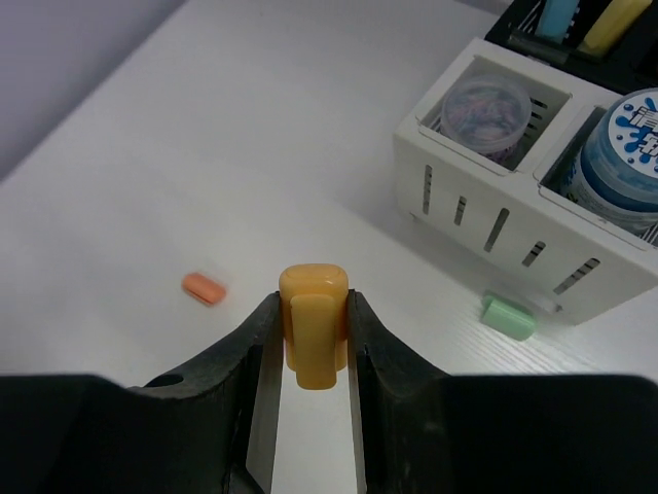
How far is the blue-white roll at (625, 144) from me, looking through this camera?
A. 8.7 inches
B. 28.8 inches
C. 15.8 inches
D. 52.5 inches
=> A
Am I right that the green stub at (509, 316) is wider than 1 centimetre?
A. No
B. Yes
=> B
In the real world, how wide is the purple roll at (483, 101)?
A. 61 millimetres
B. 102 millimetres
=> A
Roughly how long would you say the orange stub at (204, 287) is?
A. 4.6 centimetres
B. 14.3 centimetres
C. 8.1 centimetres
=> A
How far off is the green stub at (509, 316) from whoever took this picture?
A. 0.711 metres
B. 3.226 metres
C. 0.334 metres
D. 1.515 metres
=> C
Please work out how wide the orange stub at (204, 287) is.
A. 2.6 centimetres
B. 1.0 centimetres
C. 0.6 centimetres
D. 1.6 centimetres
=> A
